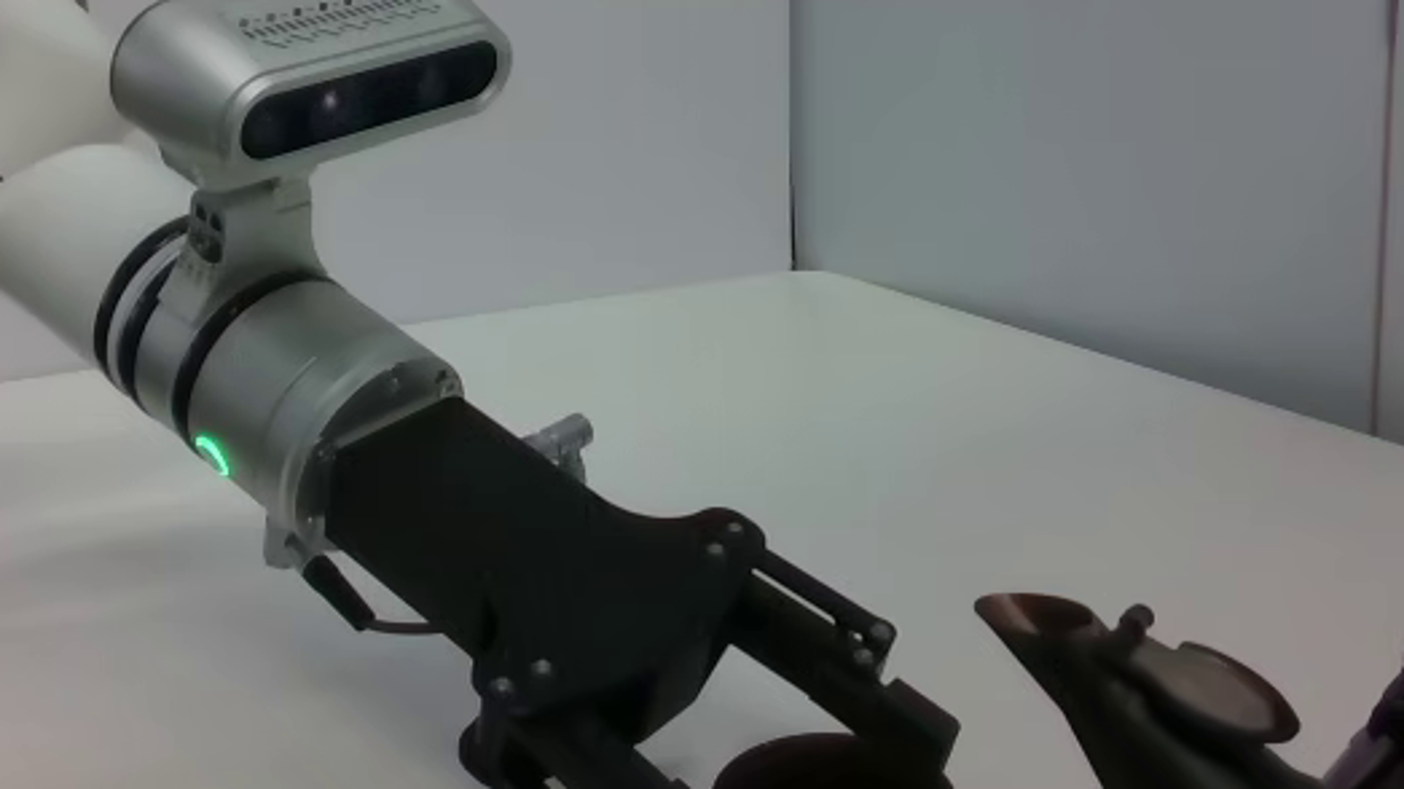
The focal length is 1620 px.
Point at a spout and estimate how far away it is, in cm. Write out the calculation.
Position in the image: (1174, 725)
Edge pixels: (1100, 774), (1249, 673)
Span in pixels = sqrt((1249 - 1100)^2 + (774 - 673)^2) = 180 px
True span: about 2.9 cm
Depth = focal length * true span / span in pixels = 1620 * 2.9 / 180 = 26.1 cm
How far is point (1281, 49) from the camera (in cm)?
69.4
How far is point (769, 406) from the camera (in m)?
0.72
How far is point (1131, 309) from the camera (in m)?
0.79
